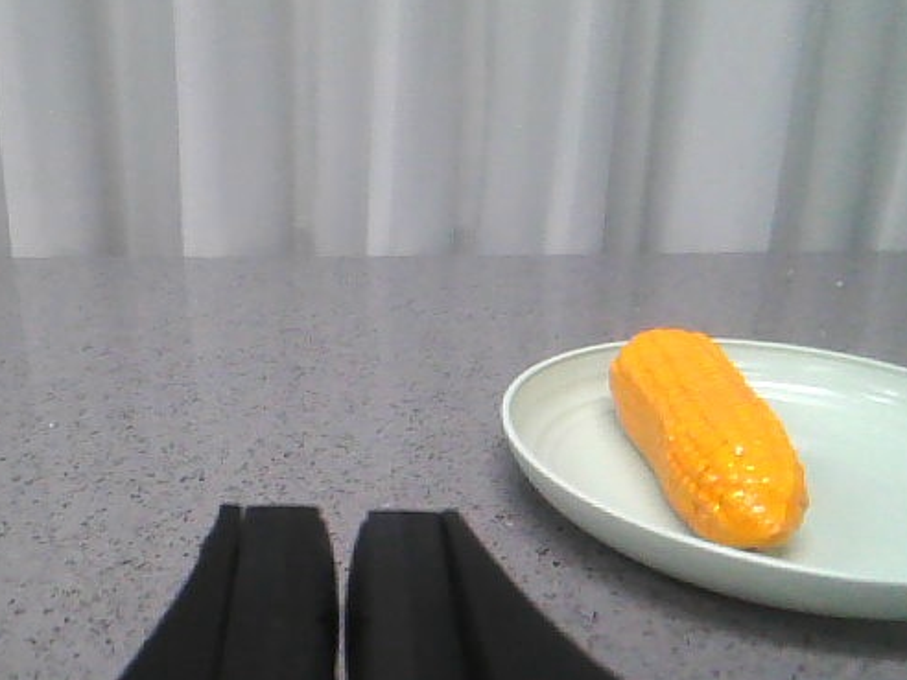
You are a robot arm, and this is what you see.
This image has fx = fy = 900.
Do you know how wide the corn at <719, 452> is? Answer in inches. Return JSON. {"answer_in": 1.8}
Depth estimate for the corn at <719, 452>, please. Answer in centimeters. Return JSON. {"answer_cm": 29.7}
